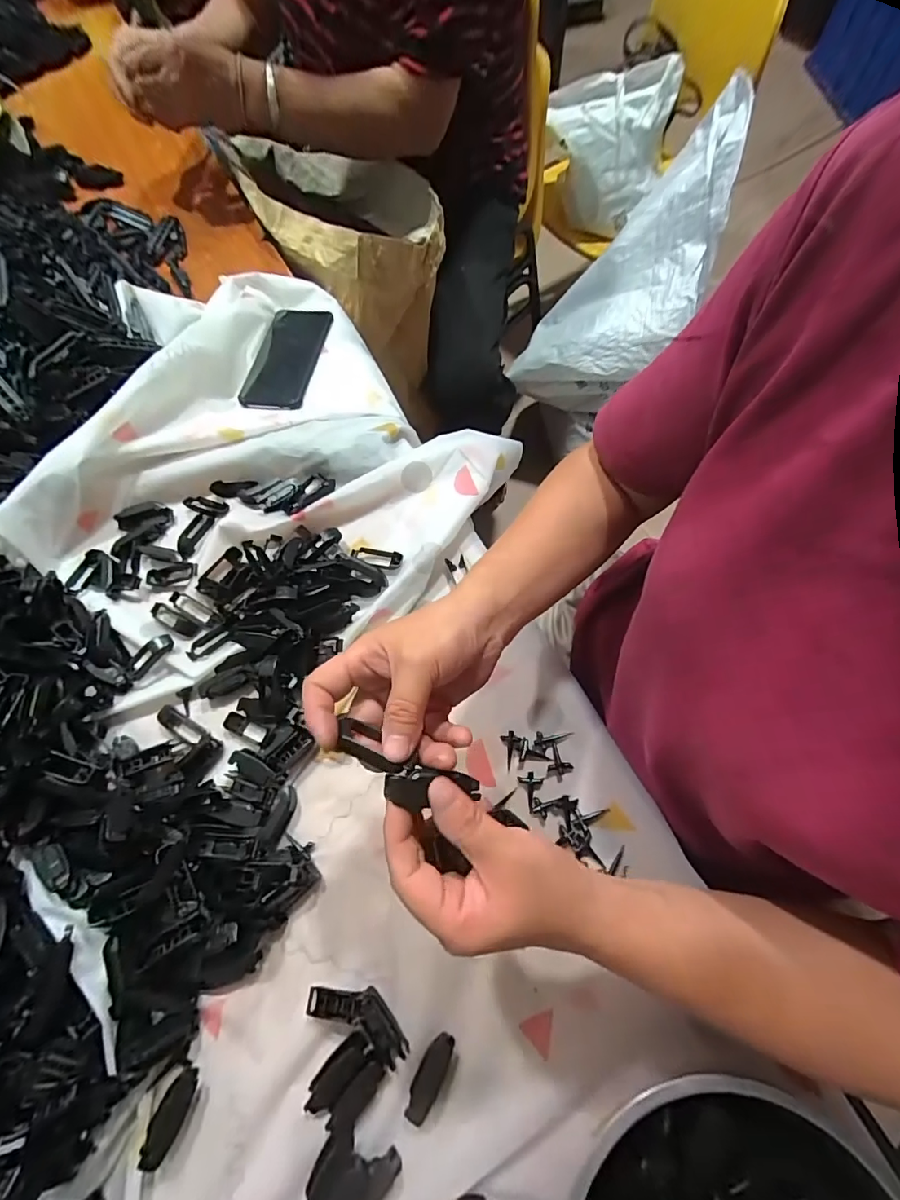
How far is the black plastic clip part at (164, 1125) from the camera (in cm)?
33.4
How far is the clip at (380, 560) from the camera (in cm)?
46.9
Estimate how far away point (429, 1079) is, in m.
0.321
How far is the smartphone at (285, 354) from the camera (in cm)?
57.5
